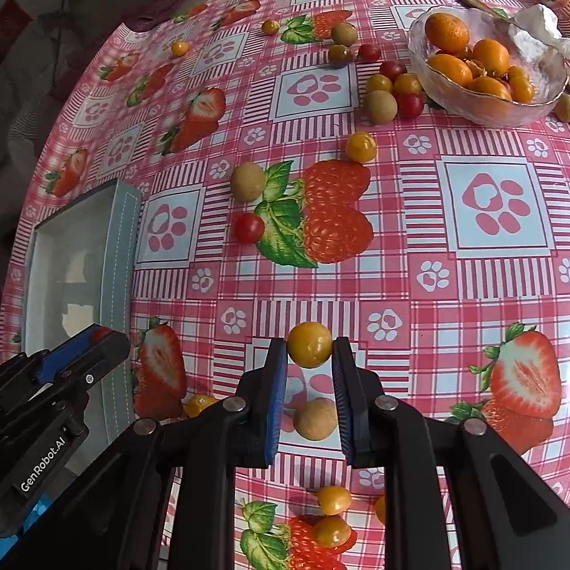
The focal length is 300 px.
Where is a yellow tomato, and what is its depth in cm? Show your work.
Pixel: (310, 343)
Opposite edges: (309, 321), (309, 368)
Size in pixels = 368 − 321 = 47 px
Physical size ≈ 1.9 cm
Depth = focal length × physical size ÷ size in pixels = 300 × 1.9 ÷ 47 = 12.1 cm
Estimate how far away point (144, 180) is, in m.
0.260
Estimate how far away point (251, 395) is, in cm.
8.4
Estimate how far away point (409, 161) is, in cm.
18.2
